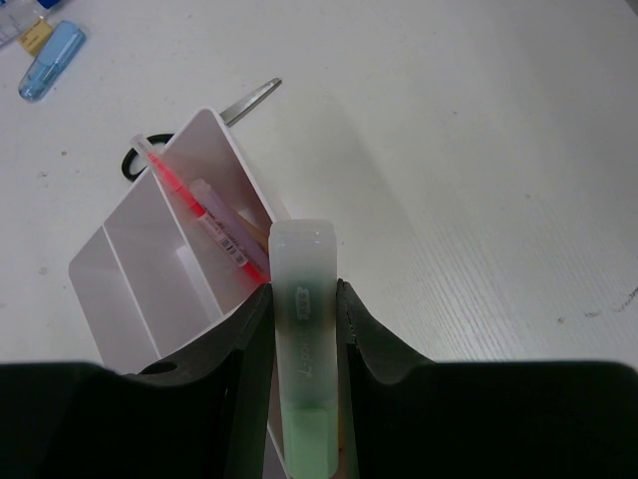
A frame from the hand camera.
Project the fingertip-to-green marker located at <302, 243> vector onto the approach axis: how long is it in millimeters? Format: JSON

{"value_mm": 5}

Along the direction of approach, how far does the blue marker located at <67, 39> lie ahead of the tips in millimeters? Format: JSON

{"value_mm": 303}

